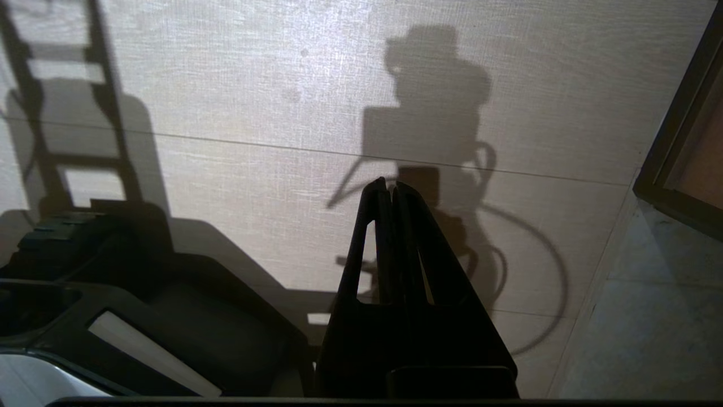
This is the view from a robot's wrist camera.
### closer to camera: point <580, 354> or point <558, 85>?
Point <558, 85>

